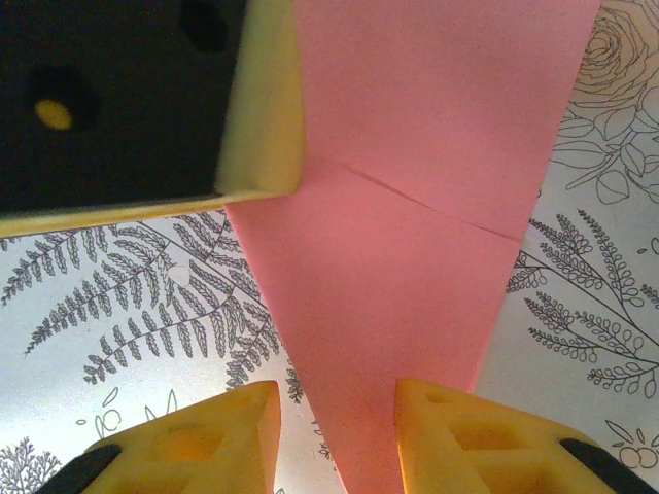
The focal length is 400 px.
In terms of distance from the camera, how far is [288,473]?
0.363 feet

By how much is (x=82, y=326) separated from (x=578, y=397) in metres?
0.143

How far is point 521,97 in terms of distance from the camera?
113 millimetres

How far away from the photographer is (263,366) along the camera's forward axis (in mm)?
115

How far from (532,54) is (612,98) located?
0.025 m

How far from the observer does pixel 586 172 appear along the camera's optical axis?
111mm

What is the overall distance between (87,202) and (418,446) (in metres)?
0.066

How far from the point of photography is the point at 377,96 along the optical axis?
0.361 ft

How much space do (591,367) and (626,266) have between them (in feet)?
0.095

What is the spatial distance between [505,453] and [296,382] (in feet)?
0.214

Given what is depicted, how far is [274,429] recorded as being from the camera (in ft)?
0.283

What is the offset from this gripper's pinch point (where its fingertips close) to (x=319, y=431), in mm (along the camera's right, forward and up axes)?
(-5, 18, -16)

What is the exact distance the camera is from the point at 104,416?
119mm

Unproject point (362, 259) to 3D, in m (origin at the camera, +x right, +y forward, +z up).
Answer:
(0.008, 0.108, -0.004)

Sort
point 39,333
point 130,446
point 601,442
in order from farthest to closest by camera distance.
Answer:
point 39,333 → point 601,442 → point 130,446

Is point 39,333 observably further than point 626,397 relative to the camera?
Yes

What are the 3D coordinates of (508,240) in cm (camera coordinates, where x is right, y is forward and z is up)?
(4.9, 11.1, 0.2)

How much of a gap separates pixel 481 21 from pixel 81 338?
15.2 cm

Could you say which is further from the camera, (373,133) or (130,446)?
(373,133)

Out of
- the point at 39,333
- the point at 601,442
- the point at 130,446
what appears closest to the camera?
the point at 130,446

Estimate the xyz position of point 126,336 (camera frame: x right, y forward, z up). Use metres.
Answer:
(-0.063, 0.121, -0.027)

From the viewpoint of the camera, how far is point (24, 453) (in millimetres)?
120

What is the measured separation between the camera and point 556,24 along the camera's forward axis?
0.115m

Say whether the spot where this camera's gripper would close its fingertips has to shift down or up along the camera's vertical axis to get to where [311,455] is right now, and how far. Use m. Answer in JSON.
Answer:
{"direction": "down", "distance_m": 0.022}

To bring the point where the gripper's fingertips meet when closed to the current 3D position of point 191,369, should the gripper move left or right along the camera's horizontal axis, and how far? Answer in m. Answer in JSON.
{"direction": "left", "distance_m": 0.043}

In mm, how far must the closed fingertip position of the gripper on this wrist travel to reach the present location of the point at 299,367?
18

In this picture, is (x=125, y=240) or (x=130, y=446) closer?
(x=130, y=446)
